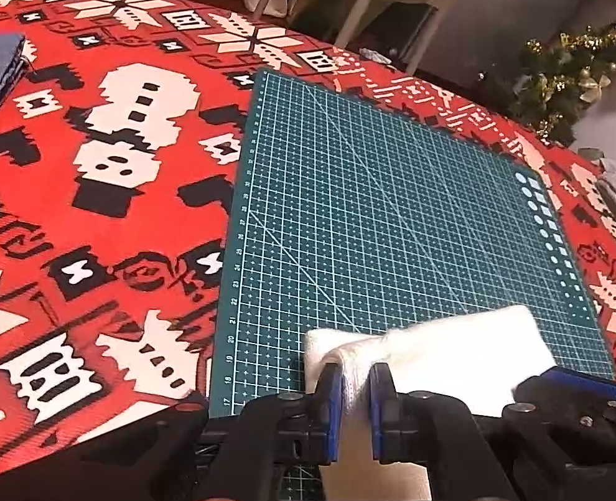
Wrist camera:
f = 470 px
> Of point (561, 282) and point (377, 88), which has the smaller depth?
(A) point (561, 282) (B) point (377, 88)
A
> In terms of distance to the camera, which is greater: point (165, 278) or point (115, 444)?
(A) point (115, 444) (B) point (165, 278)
B
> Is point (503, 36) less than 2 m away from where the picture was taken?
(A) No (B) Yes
B
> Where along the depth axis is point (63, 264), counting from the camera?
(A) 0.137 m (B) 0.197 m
B
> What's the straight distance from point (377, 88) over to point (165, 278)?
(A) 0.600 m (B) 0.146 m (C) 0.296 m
C
